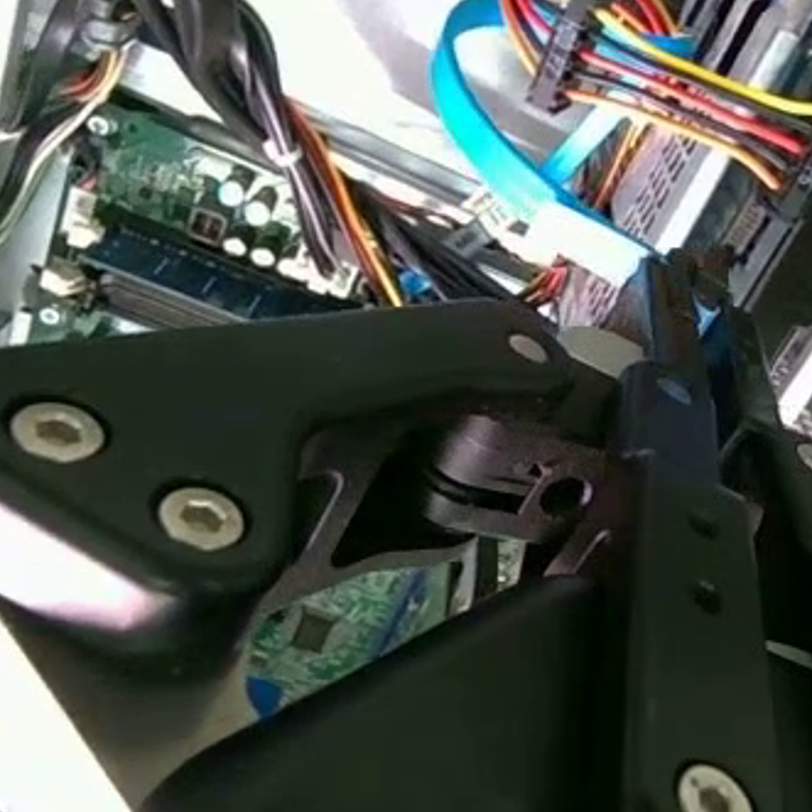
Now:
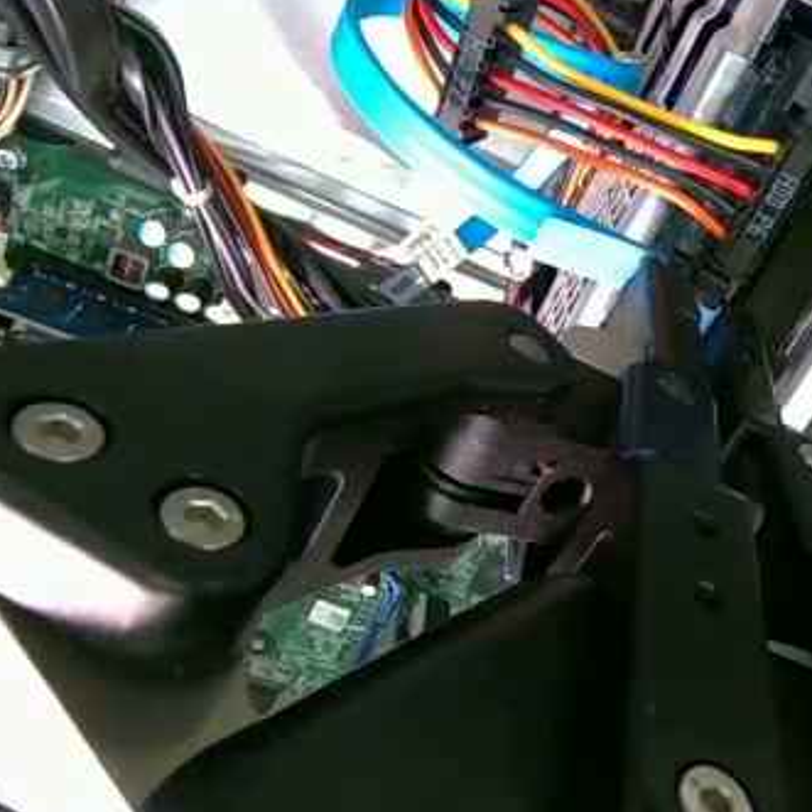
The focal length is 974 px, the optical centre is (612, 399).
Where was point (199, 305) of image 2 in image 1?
[273, 259]
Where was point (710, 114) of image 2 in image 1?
[765, 82]
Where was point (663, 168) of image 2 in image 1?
[726, 128]
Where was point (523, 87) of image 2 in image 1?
[606, 61]
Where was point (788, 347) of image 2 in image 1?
out of view
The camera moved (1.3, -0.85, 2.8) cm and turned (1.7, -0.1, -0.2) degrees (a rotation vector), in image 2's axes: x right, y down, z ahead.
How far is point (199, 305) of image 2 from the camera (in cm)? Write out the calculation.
Match in image 1: (273, 259)
Lens distortion: small
Without the rotation = (273, 259) rotated by (-1.7, 0.1, 0.2) degrees = (277, 287)
Disparity in x = 277 − 199 = 78 px
Pixels from centre = 277 − 612 = -335 px
Depth = (focal length × move right − pixels from centre × move ahead) ÷ disparity = (974 × 1.3 − (-335) × 2.8) ÷ 78 = (1266.2 − (-938)) ÷ 78 = 2204.2 ÷ 78 = 28.3 cm
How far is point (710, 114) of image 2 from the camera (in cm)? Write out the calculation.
Match in image 1: (765, 82)
Lens distortion: small
Without the rotation = (765, 82) rotated by (-1.7, 0.1, 0.2) degrees = (766, 114)
Disparity in x = 766 − 710 = 56 px
Pixels from centre = 766 − 612 = 154 px
Depth = (focal length × move right − pixels from centre × move ahead) ÷ disparity = (974 × 1.3 − 154 × 2.8) ÷ 56 = (1266.2 − 431.2) ÷ 56 = 835 ÷ 56 = 14.9 cm
